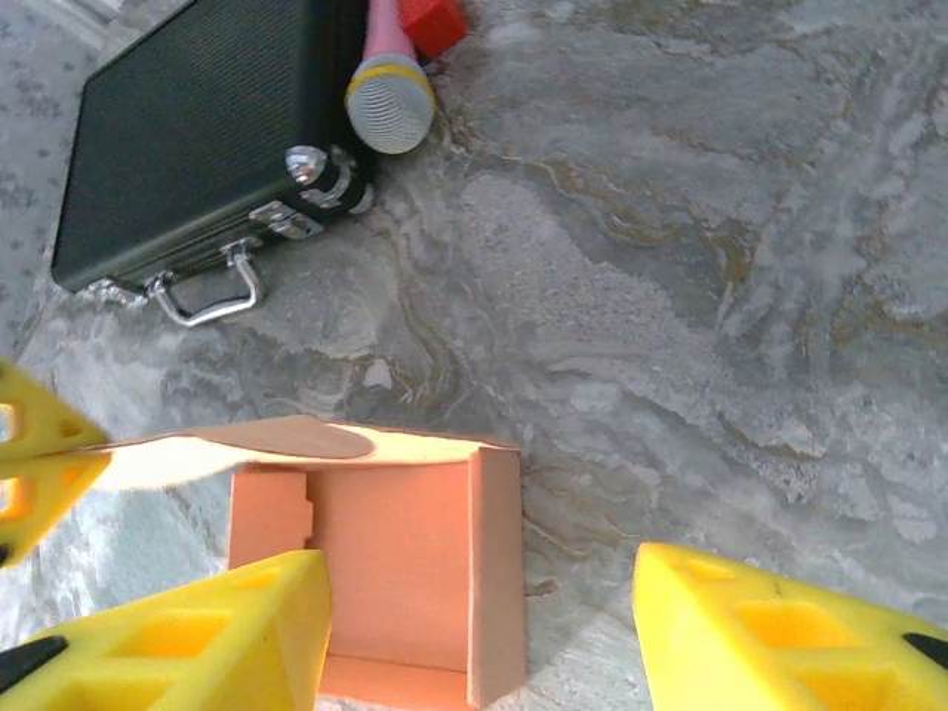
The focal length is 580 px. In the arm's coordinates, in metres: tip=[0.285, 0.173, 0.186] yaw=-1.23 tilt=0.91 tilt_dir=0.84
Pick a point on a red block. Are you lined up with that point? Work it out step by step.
Red block: at (433, 22)
Where the gripper would land, going straight down: (704, 555)
Error right in the picture ≈ -0.110 m
Error up in the picture ≈ 0.310 m
Picture right, in the arm's axes = (cos(yaw), sin(yaw)) = (cos(-1.23), sin(-1.23)) = (0.334, -0.942)
Picture up, in the arm's axes = (-sin(yaw), cos(yaw)) = (0.942, 0.334)
Move = error right × picture right + error up × picture up = -0.110 × (0.334, -0.942) + 0.310 × (0.942, 0.334) = (0.255, 0.207) m
New position = tip + move = (0.285, 0.173) + (0.255, 0.207) = (0.540, 0.380) m
Distance to move = √(0.255² + 0.207²) = 0.328 m
Lined up (within 0.02 m)? 0.328 ≥ 0.02, so no
